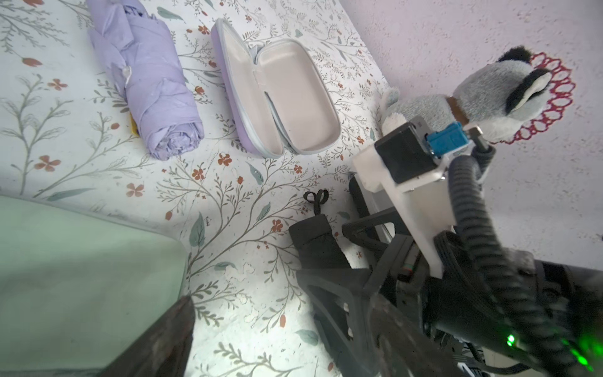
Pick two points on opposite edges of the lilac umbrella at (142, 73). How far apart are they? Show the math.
Actual span ~ 6.4 cm
Opposite edges: (115, 84), (178, 59)
Span in pixels = sqrt((178 - 115)**2 + (84 - 59)**2) = 68 px
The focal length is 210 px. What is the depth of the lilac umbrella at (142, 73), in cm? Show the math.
Depth = focal length * actual span / span in pixels = 210 * 6.4 / 68 = 19.8 cm
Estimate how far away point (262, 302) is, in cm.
20.6
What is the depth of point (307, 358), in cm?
20.7
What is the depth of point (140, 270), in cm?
16.4
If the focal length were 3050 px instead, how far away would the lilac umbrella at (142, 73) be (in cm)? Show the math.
Depth = focal length * actual span / span in pixels = 3050 * 6.4 / 68 = 287.1 cm
